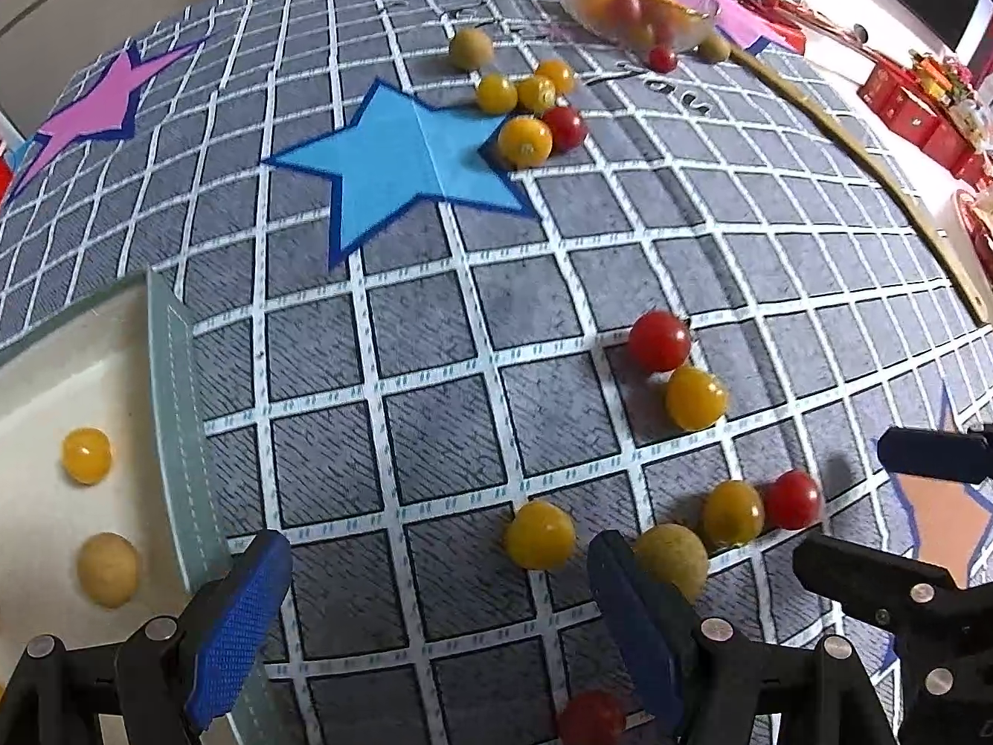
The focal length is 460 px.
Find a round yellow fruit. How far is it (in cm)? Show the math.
Pixel: (538, 536)
Endpoints: (522, 567), (560, 508)
Apparent size = √((560 - 522)² + (567 - 508)²) = 70 px
True size ≈ 2.0 cm
Depth = focal length · true size / apparent size = 460 · 2.0 / 70 = 13.1 cm
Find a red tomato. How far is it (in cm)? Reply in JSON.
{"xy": [588, 725], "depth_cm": 10.4}
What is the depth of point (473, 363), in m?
0.154
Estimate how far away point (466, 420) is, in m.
0.148
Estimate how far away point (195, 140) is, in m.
0.208
